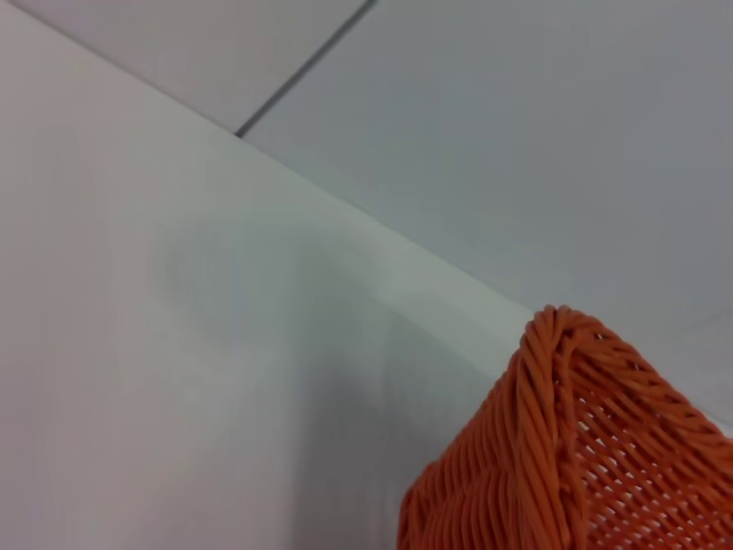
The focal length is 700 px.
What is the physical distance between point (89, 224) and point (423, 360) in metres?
0.211

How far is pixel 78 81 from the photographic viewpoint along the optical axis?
1.049 ft

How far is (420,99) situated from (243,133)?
10.0 centimetres

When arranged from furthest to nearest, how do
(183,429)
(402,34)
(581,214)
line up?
(581,214) > (402,34) > (183,429)

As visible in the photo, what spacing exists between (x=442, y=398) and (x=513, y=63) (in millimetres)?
190

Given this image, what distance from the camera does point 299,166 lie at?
1.343ft

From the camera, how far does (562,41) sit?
34.8cm

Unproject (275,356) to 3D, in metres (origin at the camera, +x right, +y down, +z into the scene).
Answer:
(-0.039, 0.037, 0.326)

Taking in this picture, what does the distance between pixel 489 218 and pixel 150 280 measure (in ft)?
0.786

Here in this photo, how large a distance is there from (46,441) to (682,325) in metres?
0.485

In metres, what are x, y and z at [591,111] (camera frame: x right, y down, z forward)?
(0.127, -0.091, 0.383)

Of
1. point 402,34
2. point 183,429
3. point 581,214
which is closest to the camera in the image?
point 183,429

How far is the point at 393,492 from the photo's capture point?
1.113 ft

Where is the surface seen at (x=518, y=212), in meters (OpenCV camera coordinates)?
(0.102, -0.042, 0.449)

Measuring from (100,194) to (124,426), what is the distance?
102 millimetres

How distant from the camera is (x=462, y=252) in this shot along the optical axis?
0.483 metres

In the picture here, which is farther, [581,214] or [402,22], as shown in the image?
[581,214]

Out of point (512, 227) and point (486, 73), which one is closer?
point (486, 73)

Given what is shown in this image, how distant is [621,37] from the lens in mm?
348

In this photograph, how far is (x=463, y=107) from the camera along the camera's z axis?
37.7 centimetres

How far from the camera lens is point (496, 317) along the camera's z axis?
20.06 inches

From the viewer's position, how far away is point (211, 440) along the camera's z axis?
0.273 meters

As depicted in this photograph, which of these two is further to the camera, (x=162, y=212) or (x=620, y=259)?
(x=620, y=259)
